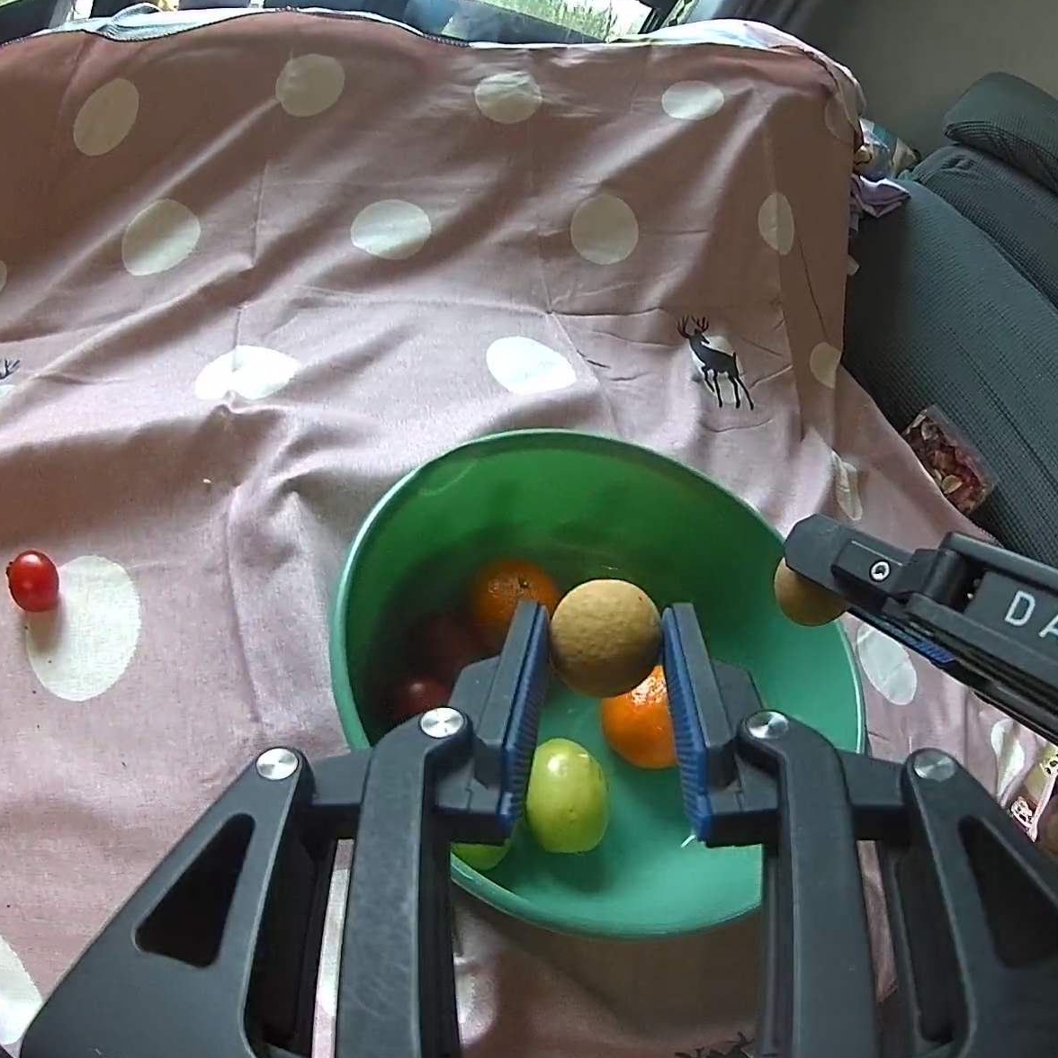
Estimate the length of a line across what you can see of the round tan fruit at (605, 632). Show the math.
Real size ≈ 2.6 cm
Edge pixels: (605, 579), (605, 697)
Apparent size = 697 - 579 = 118 px
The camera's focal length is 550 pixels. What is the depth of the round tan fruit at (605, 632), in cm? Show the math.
Distance from the camera = focal length × real size / apparent size = 550 × 2.6 / 118 = 12.1 cm
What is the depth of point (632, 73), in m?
0.479
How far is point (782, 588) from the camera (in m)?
0.154
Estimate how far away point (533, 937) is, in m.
0.138
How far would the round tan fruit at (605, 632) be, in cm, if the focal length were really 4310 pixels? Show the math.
Distance from the camera = focal length × real size / apparent size = 4310 × 2.6 / 118 = 95.0 cm
